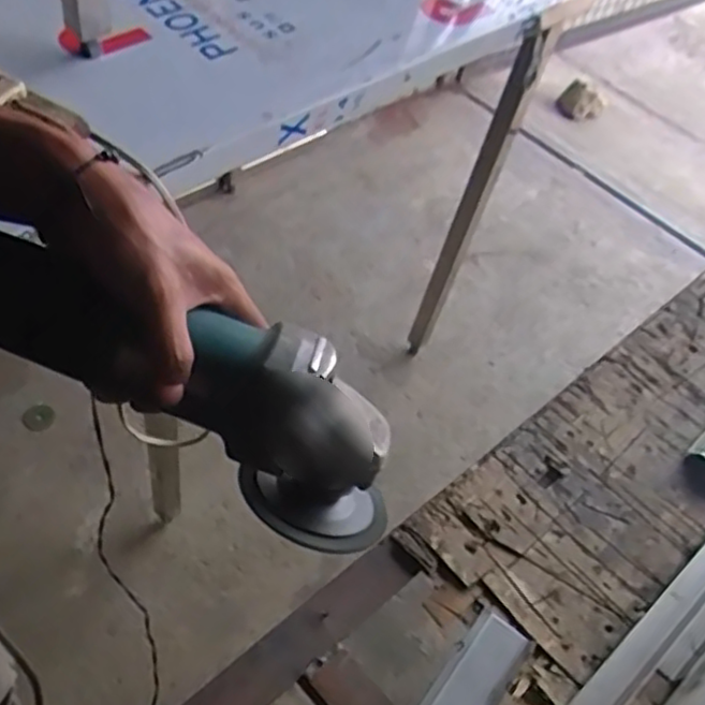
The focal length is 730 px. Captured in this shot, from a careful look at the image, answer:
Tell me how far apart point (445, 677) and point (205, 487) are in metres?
0.95

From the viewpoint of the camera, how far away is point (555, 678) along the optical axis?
51.0 cm

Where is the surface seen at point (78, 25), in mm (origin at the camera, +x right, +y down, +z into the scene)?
(-288, -340, 764)

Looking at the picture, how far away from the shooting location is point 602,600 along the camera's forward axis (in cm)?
55.2

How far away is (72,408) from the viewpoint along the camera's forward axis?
143.6 centimetres

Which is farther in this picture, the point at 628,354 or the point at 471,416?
the point at 471,416

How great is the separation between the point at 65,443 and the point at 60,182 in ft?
3.87

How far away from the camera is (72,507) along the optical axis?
4.432ft

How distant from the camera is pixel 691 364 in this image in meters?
0.72

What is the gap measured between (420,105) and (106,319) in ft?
7.31

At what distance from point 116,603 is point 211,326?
101.3 cm

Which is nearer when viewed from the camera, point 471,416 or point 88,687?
point 88,687

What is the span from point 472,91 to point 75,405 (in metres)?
2.00

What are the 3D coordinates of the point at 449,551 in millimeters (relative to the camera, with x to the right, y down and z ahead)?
(72, 152, 553)

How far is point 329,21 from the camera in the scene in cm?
124.3

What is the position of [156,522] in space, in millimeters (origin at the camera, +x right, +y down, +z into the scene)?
(-374, 323, 1328)

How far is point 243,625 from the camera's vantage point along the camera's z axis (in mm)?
1257

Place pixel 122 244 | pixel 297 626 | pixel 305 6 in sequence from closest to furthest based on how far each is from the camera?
pixel 122 244 < pixel 297 626 < pixel 305 6

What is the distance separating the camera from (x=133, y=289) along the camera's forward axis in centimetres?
35.6

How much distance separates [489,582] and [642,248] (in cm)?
181.5

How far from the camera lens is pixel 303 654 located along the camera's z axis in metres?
0.49

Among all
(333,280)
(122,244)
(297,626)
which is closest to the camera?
(122,244)

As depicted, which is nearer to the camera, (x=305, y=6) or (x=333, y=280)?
(x=305, y=6)
